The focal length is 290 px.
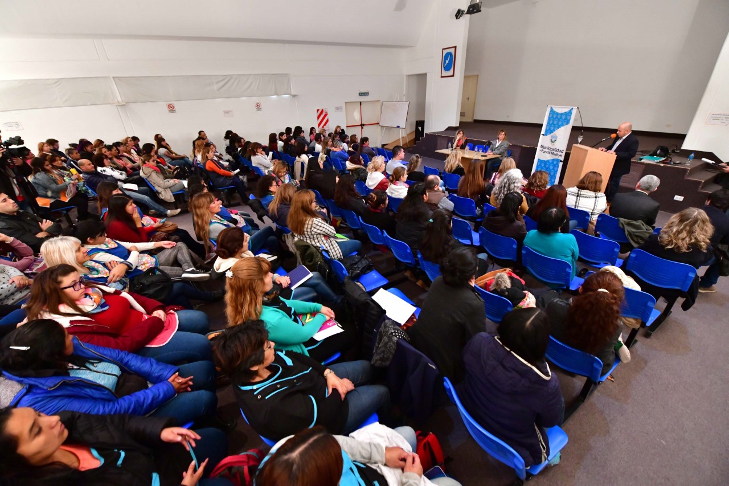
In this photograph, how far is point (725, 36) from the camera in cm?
601

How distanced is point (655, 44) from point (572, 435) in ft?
31.3

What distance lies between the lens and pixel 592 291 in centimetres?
167

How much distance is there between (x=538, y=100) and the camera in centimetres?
945

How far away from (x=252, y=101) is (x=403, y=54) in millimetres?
6149

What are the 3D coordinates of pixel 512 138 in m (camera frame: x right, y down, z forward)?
(4.42, -3.11, 8.74)

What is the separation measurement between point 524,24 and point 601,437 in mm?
11431

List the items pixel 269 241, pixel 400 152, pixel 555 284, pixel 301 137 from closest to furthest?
pixel 555 284 → pixel 269 241 → pixel 400 152 → pixel 301 137

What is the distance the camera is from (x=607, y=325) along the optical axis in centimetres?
160

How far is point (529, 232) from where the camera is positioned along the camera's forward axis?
107 inches

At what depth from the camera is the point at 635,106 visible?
7.55 m

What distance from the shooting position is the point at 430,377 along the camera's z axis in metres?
1.58

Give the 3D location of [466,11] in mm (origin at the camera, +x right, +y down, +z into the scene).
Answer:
(2856, -6476, 8195)

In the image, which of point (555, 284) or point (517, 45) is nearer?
point (555, 284)

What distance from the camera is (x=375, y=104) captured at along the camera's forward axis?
1165 cm

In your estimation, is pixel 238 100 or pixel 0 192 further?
pixel 238 100

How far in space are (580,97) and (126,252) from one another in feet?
36.5

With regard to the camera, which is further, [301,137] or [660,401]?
[301,137]

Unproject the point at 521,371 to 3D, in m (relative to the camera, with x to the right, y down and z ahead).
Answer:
(0.68, 0.56, 1.27)

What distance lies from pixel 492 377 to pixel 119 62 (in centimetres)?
1014

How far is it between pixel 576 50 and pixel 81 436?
11752 millimetres

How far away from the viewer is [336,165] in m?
7.17

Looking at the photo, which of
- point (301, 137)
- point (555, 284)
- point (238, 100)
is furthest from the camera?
point (238, 100)
